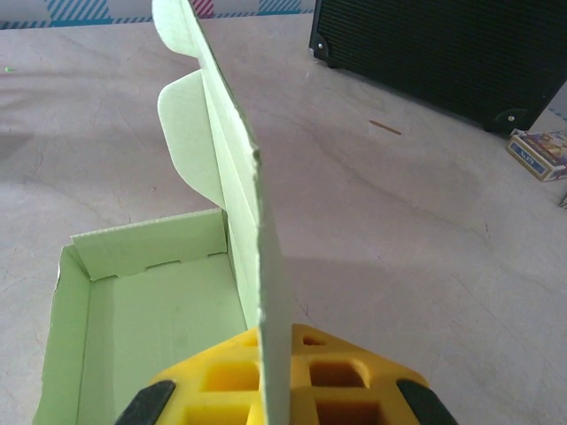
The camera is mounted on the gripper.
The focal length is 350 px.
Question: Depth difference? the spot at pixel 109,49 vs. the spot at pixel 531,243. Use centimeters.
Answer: 16.7

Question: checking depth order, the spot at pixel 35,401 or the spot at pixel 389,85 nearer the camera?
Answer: spot at pixel 35,401

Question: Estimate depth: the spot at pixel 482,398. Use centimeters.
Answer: 21.7

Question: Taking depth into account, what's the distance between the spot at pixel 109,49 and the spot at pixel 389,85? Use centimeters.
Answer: 38.4

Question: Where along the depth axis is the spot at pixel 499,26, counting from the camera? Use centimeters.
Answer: 34.7

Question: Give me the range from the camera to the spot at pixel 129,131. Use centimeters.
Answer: 36.0

